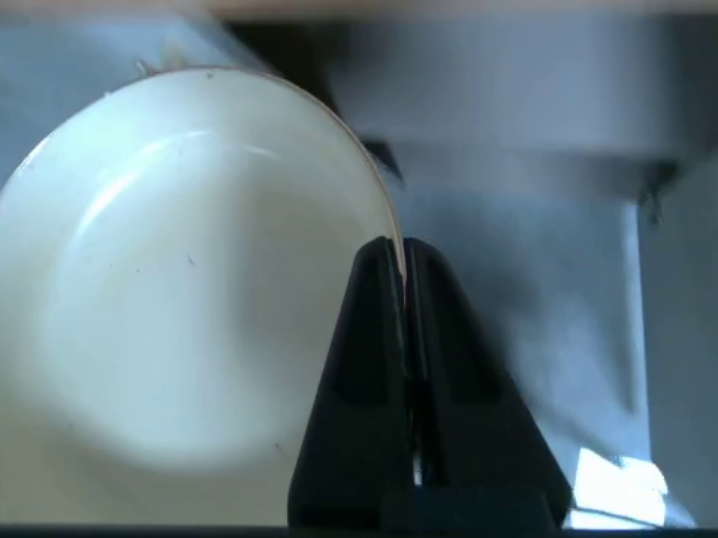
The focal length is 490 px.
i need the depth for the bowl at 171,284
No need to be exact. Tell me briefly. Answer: The bowl at 171,284 sits 17 centimeters from the camera.
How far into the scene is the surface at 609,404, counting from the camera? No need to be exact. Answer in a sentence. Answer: As far as I can tell, the surface at 609,404 is 83 centimeters from the camera.
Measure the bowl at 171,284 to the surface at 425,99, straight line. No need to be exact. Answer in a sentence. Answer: The distance of the bowl at 171,284 from the surface at 425,99 is about 47 centimeters.
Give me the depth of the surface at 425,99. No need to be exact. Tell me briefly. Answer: The surface at 425,99 is at a depth of 58 centimeters.
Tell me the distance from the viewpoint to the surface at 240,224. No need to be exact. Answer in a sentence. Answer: The distance between the camera and the surface at 240,224 comes out to 17 centimeters.
